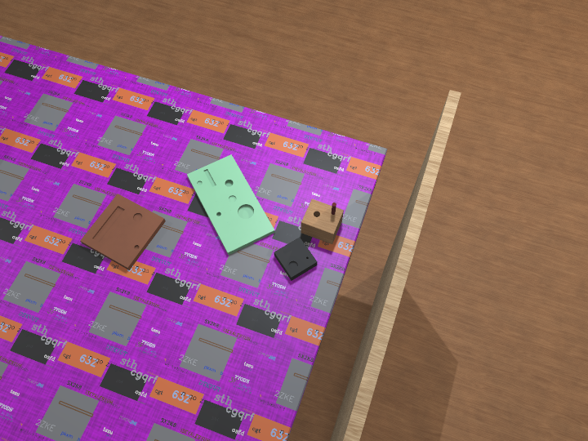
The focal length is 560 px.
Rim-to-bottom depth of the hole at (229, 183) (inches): 0.4
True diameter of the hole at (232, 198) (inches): 0.6
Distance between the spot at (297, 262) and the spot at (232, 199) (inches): 7.5
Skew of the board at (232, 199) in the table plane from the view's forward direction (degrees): 27
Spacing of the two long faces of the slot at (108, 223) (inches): 0.7
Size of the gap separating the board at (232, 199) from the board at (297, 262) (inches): 1.6
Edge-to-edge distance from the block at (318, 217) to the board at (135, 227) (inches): 10.6
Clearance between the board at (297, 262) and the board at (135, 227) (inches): 9.0
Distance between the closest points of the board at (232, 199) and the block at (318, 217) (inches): 2.0
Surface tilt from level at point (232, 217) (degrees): 0
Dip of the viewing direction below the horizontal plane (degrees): 64
